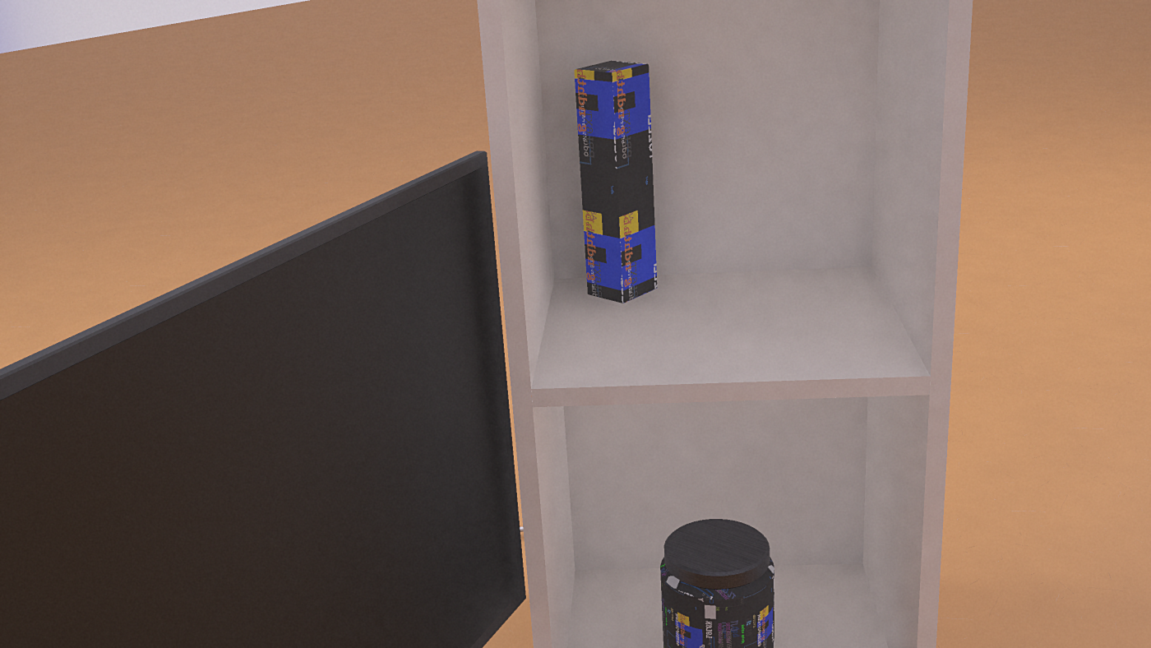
Figure out whether the box located at column 617, row 178 or the spot at column 522, row 275 is nearer the camera. Answer: The spot at column 522, row 275.
I need to know which of the spot at column 537, row 506 and the spot at column 1092, row 321 is farther from the camera. Answer: The spot at column 1092, row 321.
Determine the additional camera distance of the spot at column 799, row 531 over the spot at column 718, row 645. Give it in centimetres. A rough figure will do. Answer: 20 centimeters.
How far does the jar located at column 717, row 586 lie from the point of view of this shot in centimetres? A rough figure will do. Answer: 90 centimeters.
the depth at the spot at column 1145, row 76 in centimetres? A rough figure will do. Answer: 321 centimeters.
Estimate how far the spot at column 537, row 506 lies from the box located at column 617, row 178 in the physical scene. Give it in centimetres. A rough figure will do. Answer: 26 centimeters.
What depth would a depth sensor at the camera report for the spot at column 1050, row 94 in centimetres? A rough figure will do. Answer: 306 centimeters.
Please determine how far apart the jar located at column 717, row 586 and the spot at column 1092, row 321 are. Give it in centimetres. A rough figure will do. Answer: 100 centimeters.
